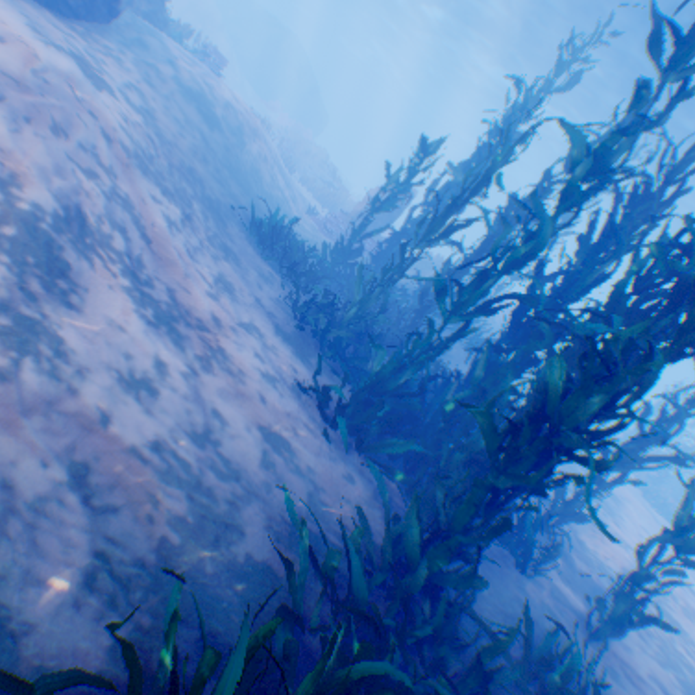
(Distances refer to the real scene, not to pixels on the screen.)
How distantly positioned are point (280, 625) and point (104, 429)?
176 centimetres

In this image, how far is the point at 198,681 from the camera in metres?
2.69

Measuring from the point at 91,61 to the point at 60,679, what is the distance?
920 cm

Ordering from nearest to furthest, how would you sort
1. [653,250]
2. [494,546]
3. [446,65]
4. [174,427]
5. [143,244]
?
[174,427]
[653,250]
[143,244]
[494,546]
[446,65]

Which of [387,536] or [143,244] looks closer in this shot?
[387,536]

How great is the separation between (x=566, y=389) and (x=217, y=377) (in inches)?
127

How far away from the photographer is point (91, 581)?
325 centimetres

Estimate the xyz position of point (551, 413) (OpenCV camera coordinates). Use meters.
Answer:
(1.50, 0.47, 4.66)

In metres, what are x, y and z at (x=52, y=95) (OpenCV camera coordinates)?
(-3.47, -2.96, 6.41)

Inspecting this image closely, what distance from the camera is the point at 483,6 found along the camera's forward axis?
30488 mm

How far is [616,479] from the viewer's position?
9.82 meters

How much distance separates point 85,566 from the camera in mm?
3287

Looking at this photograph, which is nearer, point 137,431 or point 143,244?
point 137,431

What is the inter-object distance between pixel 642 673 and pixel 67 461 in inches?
316

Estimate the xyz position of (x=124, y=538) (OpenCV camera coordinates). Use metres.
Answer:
(-1.37, 1.15, 3.61)

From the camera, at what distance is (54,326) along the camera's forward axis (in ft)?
14.5

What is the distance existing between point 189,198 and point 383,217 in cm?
1197

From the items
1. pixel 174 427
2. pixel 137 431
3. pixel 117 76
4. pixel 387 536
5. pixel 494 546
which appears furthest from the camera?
pixel 117 76

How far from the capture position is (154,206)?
7.38m

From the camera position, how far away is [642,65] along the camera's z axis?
954 inches

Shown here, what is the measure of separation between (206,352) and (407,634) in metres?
3.24

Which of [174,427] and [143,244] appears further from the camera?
[143,244]

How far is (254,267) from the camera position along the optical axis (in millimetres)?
9816
